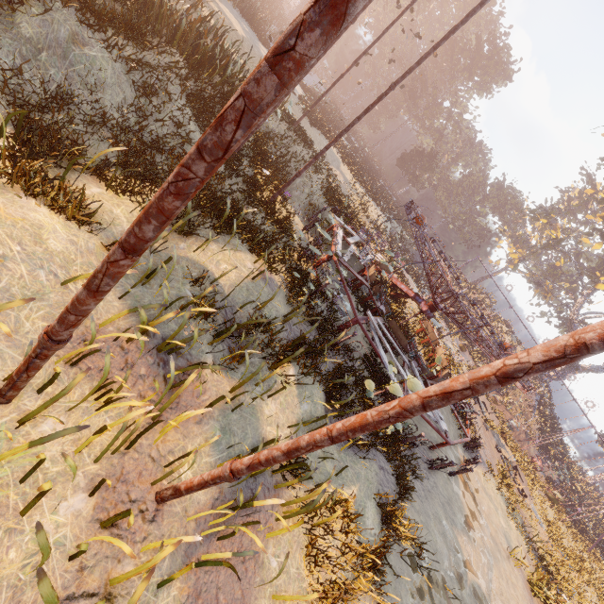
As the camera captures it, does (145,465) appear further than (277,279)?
No

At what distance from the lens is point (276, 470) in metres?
5.71

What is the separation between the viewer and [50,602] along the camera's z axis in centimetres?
209

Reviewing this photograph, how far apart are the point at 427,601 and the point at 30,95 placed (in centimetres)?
1417

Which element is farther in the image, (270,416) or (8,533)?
(270,416)

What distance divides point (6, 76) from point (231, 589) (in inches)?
379

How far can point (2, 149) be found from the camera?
14.5 ft

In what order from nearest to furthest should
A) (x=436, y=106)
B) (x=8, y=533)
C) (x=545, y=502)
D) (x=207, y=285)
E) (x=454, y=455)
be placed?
(x=8, y=533)
(x=207, y=285)
(x=454, y=455)
(x=545, y=502)
(x=436, y=106)

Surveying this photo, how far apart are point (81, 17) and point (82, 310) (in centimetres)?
802

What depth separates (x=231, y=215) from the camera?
9016 millimetres

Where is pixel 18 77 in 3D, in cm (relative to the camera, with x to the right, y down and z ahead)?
(-555, -439, 591)

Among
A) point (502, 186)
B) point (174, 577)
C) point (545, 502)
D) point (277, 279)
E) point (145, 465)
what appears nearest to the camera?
point (174, 577)

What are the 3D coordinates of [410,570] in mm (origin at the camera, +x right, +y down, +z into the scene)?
(2603, 6467, 7273)

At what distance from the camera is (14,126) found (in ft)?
18.0

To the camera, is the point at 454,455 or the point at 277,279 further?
the point at 454,455

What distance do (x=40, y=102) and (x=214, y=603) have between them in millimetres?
8904

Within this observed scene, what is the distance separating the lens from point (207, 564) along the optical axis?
3.65 m

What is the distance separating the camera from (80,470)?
3.39 meters

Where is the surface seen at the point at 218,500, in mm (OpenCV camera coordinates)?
(-1290, 3068, 4664)

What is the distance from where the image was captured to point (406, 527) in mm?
7840

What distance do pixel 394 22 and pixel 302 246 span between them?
1195cm

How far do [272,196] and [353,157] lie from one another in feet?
84.9

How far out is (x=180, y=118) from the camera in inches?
344
